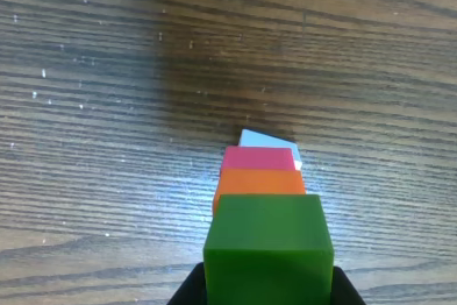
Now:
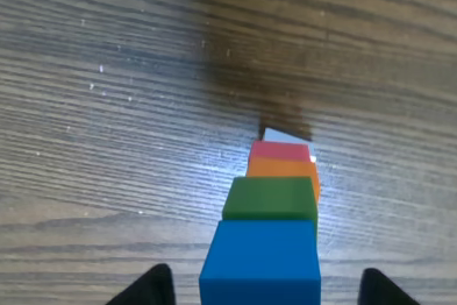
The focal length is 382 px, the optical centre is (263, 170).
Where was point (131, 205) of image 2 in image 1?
[96, 227]
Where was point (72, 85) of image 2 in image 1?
[11, 95]
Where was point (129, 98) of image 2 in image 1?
[80, 105]
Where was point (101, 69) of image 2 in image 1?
[44, 73]
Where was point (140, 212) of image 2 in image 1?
[106, 234]
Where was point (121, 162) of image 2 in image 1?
[78, 179]
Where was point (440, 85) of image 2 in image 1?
[437, 67]
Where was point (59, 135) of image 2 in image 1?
[3, 154]
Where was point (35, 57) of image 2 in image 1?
out of view
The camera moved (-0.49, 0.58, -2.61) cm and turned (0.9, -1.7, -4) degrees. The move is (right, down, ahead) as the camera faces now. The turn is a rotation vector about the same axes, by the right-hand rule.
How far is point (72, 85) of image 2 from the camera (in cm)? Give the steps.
Same point in image 1: (11, 95)
Lens distortion: small
With the camera's turn undone = (11, 95) rotated by (-0.9, 1.7, 4) degrees = (33, 86)
Parallax in x = 33 - 72 = -39 px
Pixels from centre = 33 - 263 = -230 px
Depth = (focal length * move right - pixels from centre * move ahead) / parallax = (382 * (-0.49) - (-230) * (-2.61)) / (-39) = (-187.18 - 600.3) / (-39) = -787.48 / (-39) = 20.2 cm
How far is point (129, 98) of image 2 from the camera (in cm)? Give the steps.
Same point in image 1: (80, 105)
Lens distortion: small
With the camera's turn undone = (80, 105) rotated by (-0.9, 1.7, 4) degrees = (99, 100)
Parallax in x = 99 - 129 = -30 px
Pixels from centre = 99 - 263 = -164 px
Depth = (focal length * move right - pixels from centre * move ahead) / parallax = (382 * (-0.49) - (-164) * (-2.61)) / (-30) = (-187.18 - 428.04) / (-30) = -615.22 / (-30) = 20.5 cm
